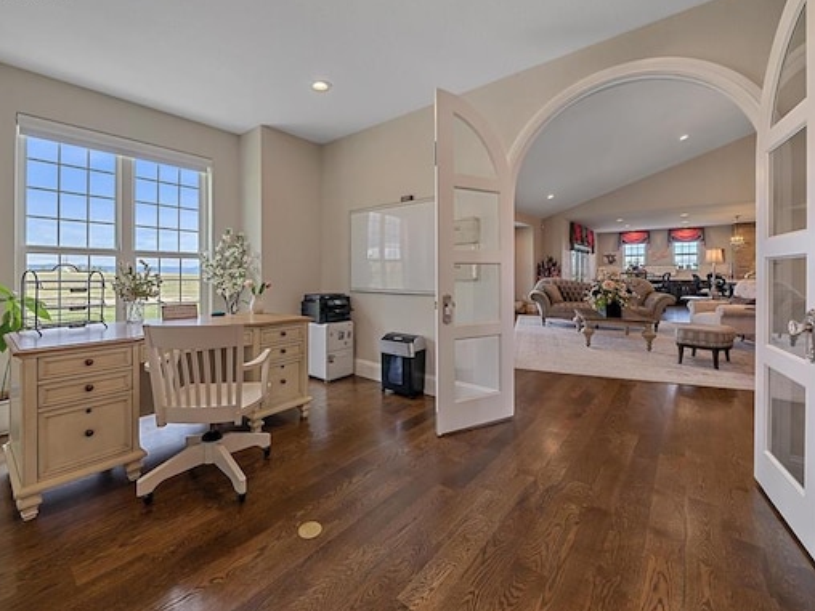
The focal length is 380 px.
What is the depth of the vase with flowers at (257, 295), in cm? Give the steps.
Edges: (254, 281), (254, 313)
Physical size ≈ 27.4 cm
Apparent size = 313 - 281 = 32 px
Depth = focal length * physical size / apparent size = 380 * 27.4 / 32 = 325.4 cm
